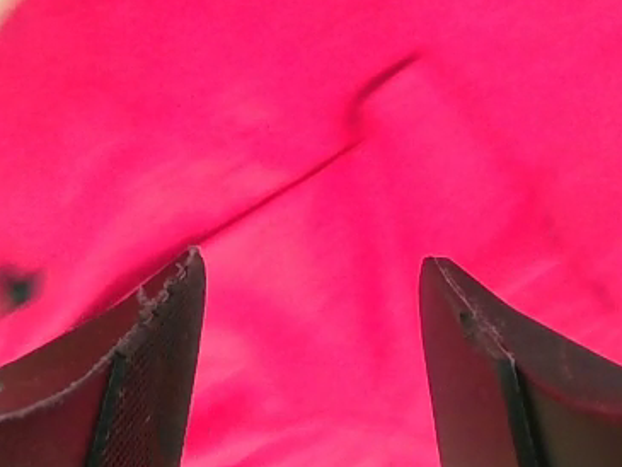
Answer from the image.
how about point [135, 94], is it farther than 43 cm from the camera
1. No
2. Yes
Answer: 1. No
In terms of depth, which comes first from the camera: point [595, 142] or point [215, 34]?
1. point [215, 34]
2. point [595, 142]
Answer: 1. point [215, 34]
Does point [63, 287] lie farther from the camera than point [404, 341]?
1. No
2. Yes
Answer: 1. No
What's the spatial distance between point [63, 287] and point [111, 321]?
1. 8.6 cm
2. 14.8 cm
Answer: 2. 14.8 cm
